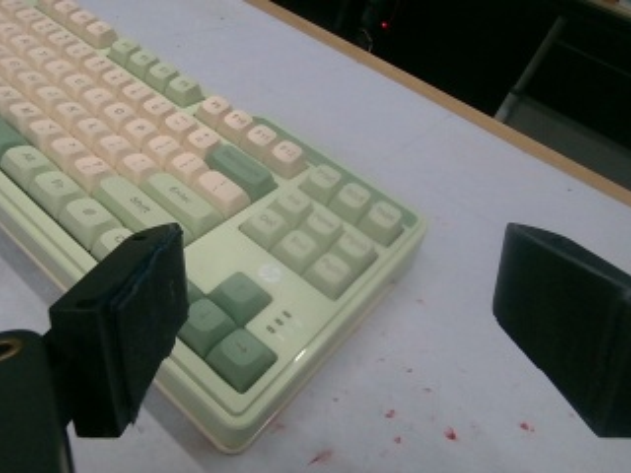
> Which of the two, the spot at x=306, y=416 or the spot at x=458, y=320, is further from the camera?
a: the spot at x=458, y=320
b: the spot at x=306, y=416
a: the spot at x=458, y=320
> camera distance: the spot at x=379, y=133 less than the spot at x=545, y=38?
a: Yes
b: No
a: Yes
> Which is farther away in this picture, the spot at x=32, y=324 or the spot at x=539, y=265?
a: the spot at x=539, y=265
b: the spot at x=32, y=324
b: the spot at x=32, y=324
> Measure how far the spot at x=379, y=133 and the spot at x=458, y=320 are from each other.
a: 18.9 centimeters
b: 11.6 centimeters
a: 18.9 centimeters
